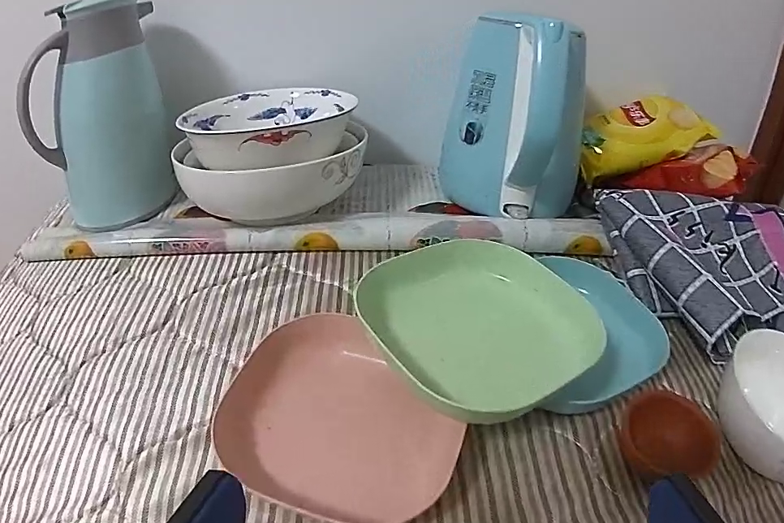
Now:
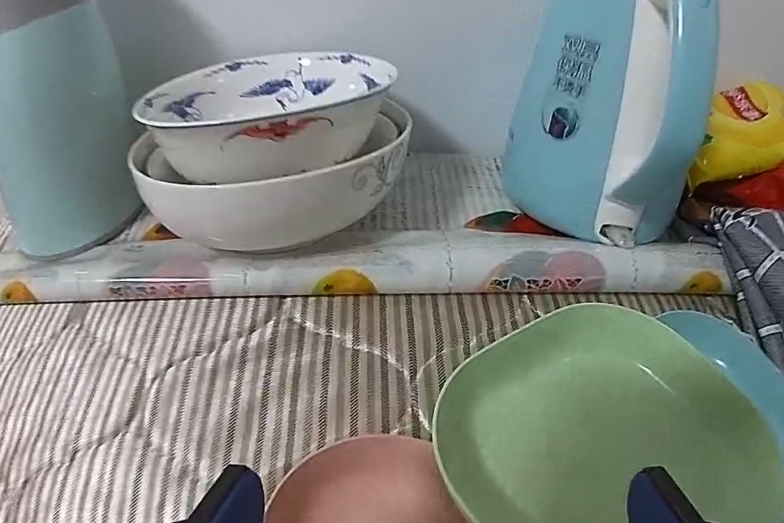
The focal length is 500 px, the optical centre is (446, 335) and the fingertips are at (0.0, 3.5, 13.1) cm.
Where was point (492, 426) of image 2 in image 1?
[400, 305]
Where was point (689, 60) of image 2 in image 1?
[546, 79]
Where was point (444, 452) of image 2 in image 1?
[368, 321]
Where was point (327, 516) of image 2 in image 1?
[292, 363]
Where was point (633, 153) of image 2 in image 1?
[518, 149]
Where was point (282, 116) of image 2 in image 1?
[278, 128]
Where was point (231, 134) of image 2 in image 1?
[244, 140]
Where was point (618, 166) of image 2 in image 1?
[510, 160]
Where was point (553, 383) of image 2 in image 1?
[442, 284]
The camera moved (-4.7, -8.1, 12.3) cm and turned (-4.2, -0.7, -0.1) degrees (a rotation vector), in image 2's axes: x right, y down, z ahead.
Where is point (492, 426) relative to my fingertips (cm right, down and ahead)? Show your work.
Match in image 1: (400, 305)
Lens distortion: small
With the camera's turn undone = (400, 305) rotated by (4.2, 0.7, 0.1) degrees = (406, 268)
Parallax in y = 268 - 426 = -158 px
Pixels from centre = 268 - 335 = -67 px
Depth = (focal length × move down - pixels from centre × move ahead) / parallax = (500 × (-8.1) - (-67) × 12.3) / (-158) = (-4050 - (-824.1)) / (-158) = -3225.9 / (-158) = 20.4 cm
Right of the camera = (x - centre x) × depth / focal length = (492 - 446) × 20.4 / 500 = 1.9 cm
Down from the camera = (y - centre y) × depth / focal length = (426 - 335) × 20.4 / 500 = 3.7 cm
Offset = (right, down, depth) - fingertips = (1.9, 3.7, 20.4) - (0.0, 3.5, 13.1) = (1.9, 0.2, 7.3) cm
Between the fingers? no
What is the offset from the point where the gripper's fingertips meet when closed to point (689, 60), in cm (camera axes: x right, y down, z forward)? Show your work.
Match in image 1: (546, 79)
Lens distortion: too large to triangulate
Estimated depth ≈ 21.3 cm
Right of the camera ≈ 12.9 cm
Down from the camera ≈ -14.6 cm
Offset = (right, down, depth) - fingertips = (12.9, -14.6, 21.3) - (0.0, 3.5, 13.1) = (12.9, -18.1, 8.2) cm
Between the fingers? no
